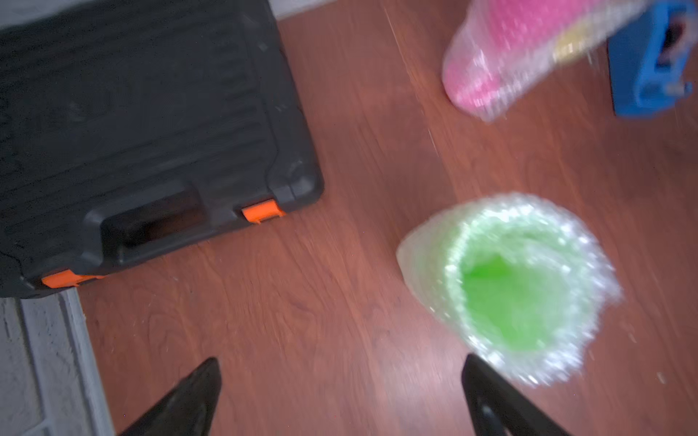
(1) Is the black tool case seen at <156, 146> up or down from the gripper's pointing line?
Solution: up
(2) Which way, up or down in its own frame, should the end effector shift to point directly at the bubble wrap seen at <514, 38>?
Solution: up
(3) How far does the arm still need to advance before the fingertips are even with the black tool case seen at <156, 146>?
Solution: 213 mm
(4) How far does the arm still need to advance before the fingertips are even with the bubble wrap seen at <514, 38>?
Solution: 212 mm
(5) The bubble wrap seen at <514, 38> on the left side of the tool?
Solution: no
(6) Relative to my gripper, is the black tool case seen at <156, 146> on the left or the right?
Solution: left
